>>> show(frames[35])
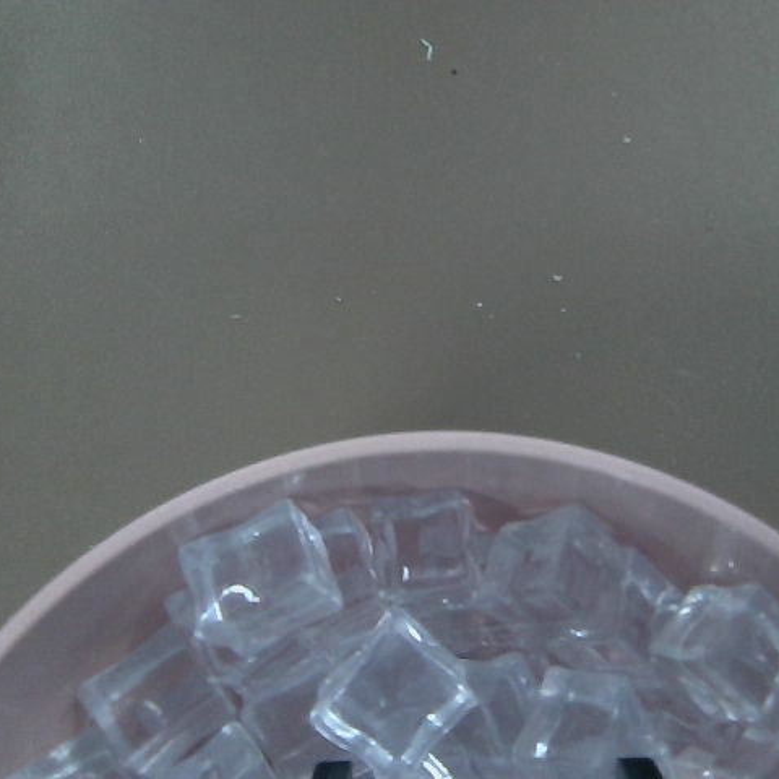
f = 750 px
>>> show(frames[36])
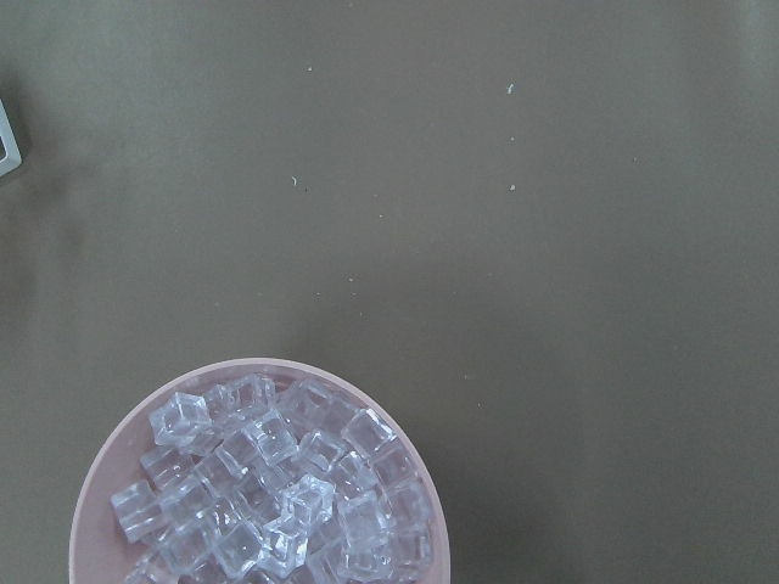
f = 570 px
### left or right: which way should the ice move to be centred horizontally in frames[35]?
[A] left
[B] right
B

